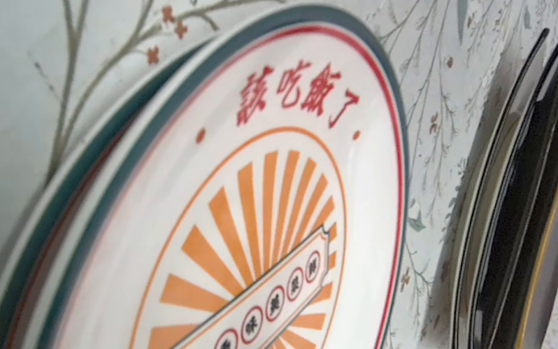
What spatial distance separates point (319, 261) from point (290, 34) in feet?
0.254

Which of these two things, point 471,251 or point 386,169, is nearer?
point 386,169

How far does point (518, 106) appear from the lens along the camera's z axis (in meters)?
0.341

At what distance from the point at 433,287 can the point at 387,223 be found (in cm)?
17.4

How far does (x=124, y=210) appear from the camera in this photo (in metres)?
0.093

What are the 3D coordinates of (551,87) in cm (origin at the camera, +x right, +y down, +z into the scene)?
(16.6, -4.8, 33.0)

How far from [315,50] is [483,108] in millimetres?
262

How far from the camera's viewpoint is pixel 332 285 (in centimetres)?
17.9

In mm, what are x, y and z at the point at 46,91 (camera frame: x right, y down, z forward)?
(-49, -16, 94)

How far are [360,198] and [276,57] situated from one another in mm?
74

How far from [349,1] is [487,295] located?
21.1 centimetres

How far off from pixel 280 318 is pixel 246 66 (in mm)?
80

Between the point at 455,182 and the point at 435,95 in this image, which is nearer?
the point at 435,95

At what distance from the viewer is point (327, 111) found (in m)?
0.149

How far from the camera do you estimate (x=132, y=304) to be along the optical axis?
10.0 cm

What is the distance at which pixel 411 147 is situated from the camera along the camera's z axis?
0.874 feet

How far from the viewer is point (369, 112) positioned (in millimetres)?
166

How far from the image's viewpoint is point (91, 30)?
10.1 cm

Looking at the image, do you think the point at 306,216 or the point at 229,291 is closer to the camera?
the point at 229,291

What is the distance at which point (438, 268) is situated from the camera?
1.137 feet

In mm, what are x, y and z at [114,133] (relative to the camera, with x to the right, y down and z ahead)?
(-39, -9, 106)

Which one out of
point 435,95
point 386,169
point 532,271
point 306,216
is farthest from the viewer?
point 532,271

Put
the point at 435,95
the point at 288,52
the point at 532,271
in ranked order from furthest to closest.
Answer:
the point at 532,271
the point at 435,95
the point at 288,52
